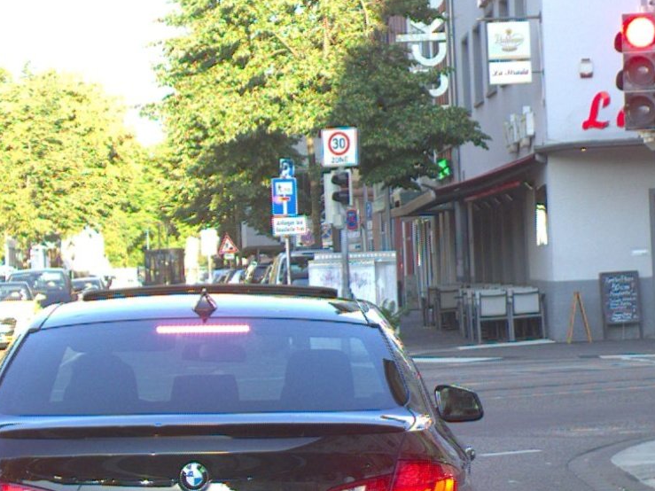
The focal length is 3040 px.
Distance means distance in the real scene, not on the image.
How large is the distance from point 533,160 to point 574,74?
8274 mm

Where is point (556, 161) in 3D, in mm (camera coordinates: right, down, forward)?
(3845, -1398, 51114)

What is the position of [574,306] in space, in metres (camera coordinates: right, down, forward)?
(4.18, 1.01, 51.23)

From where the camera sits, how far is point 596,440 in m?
24.2

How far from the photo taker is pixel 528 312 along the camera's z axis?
51.3 metres

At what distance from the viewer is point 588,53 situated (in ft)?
165

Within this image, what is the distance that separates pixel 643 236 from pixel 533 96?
8.57 metres

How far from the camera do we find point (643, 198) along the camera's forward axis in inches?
1976

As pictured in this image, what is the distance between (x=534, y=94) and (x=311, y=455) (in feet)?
160

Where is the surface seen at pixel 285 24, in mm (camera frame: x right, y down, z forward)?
(-733, -3855, 53572)

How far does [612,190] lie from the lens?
50.2 m

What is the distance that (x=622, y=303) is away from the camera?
50128mm

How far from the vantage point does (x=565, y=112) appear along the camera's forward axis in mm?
51498

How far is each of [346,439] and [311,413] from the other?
0.83 ft

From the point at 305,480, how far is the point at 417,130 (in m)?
44.2

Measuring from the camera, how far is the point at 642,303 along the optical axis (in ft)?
164

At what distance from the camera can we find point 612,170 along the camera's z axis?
50.2 meters
